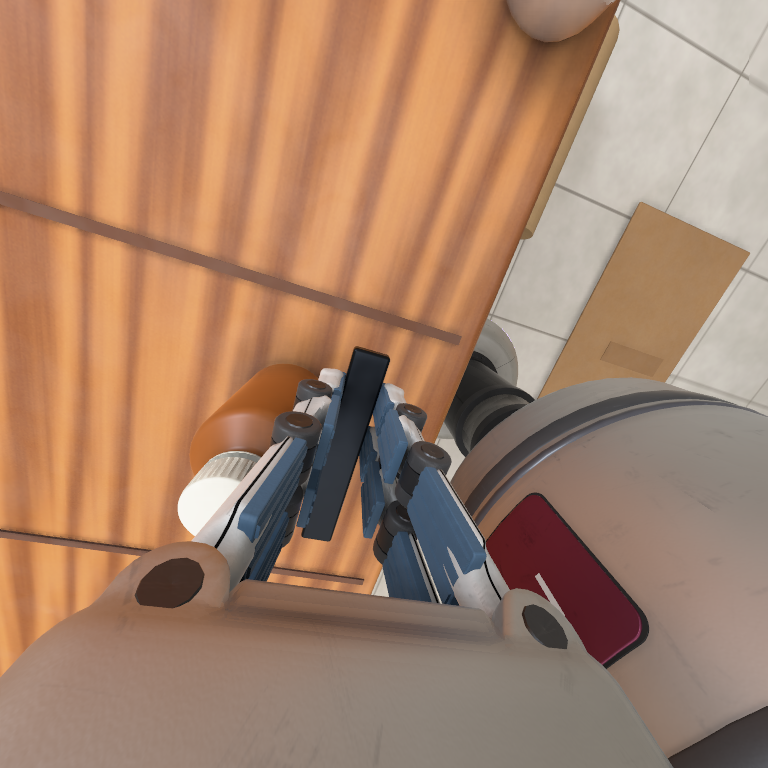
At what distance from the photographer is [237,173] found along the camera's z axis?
0.194 meters

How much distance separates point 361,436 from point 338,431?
0.52 inches

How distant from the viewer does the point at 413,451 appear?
0.321ft

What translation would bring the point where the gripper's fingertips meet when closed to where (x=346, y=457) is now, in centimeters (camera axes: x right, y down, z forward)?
(-0.5, 1.8, 1.9)

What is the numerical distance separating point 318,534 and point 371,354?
0.404 feet

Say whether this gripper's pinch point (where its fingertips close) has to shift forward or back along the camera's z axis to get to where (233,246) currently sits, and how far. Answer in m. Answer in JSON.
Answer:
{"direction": "forward", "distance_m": 0.063}

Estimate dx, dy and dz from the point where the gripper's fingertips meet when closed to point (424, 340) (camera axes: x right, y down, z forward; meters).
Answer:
(0.051, -0.062, 0.099)

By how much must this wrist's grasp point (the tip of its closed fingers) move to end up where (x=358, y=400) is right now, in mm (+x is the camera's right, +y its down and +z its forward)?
(3, -16, 8)

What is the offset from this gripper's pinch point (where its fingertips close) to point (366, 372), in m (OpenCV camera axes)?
(0.007, -0.030, 0.003)

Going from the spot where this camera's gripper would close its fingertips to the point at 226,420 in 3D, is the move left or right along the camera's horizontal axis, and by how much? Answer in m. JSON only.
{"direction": "left", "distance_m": 0.067}

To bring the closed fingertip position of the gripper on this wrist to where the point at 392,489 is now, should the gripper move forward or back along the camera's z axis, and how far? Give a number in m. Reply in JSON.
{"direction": "back", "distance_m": 0.024}

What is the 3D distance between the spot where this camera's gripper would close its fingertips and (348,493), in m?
0.173

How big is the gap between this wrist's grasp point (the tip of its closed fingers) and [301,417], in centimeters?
5.5

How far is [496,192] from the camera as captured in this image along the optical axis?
21.1 centimetres

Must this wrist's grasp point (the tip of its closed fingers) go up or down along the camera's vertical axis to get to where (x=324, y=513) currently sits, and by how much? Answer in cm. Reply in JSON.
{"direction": "down", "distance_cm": 5.6}

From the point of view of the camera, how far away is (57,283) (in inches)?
8.16

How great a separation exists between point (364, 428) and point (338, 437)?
0.016 metres

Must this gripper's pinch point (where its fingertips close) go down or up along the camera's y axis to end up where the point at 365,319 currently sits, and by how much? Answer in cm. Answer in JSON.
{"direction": "up", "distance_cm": 7.7}

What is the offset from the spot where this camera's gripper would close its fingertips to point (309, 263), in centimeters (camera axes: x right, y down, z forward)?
(-4.0, -11.6, 7.1)

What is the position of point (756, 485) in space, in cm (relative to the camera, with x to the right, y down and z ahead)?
(18.8, 5.1, 14.4)
